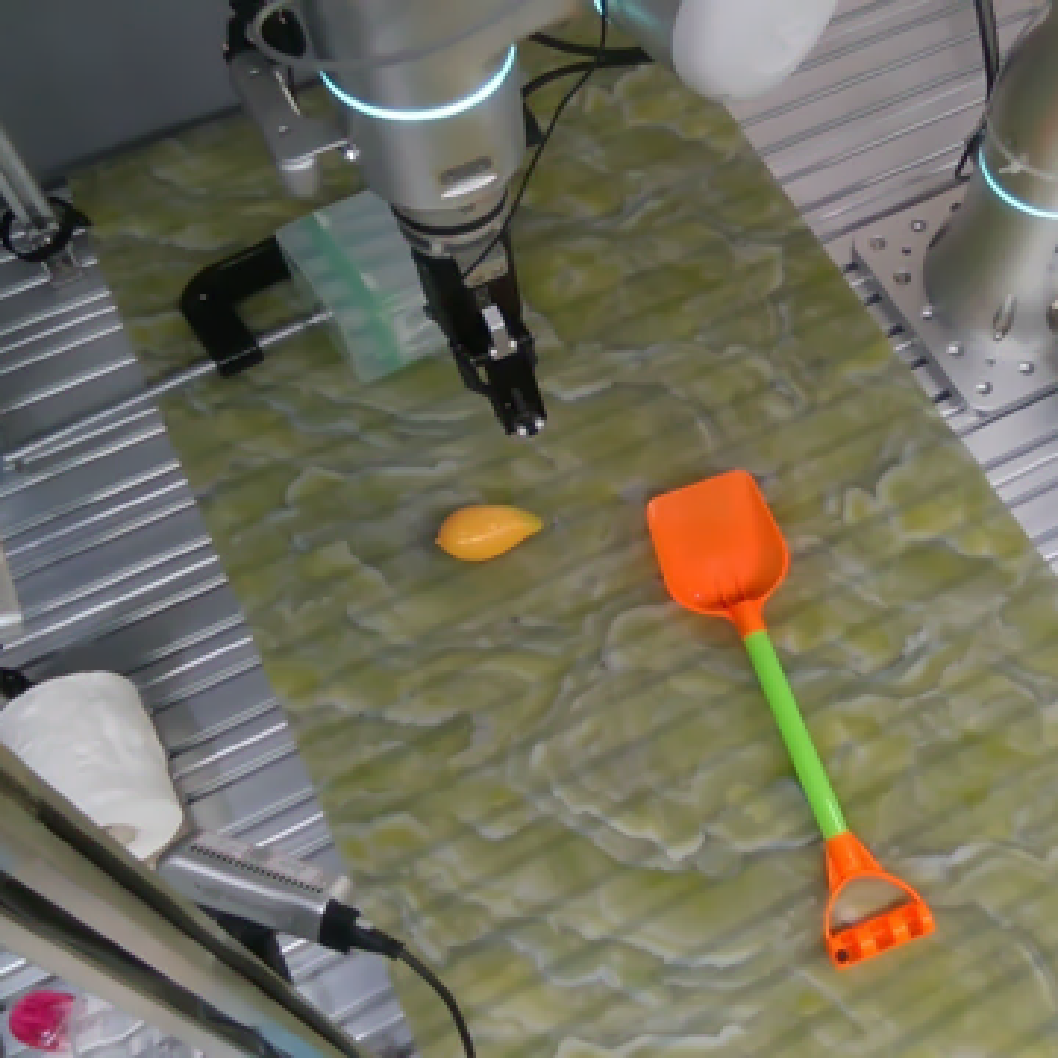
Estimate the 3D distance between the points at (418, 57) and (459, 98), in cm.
3.6
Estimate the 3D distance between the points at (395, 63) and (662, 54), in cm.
12.8
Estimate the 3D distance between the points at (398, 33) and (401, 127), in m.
0.07
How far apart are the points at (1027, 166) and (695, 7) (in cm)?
50.5
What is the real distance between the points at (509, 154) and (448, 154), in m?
0.05
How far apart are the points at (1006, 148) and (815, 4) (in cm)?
45.1
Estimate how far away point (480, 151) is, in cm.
71.6
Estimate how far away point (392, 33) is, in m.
0.63
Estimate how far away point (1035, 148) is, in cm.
102.9
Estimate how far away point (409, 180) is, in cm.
71.9
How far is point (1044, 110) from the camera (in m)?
1.00
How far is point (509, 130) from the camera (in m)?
0.73
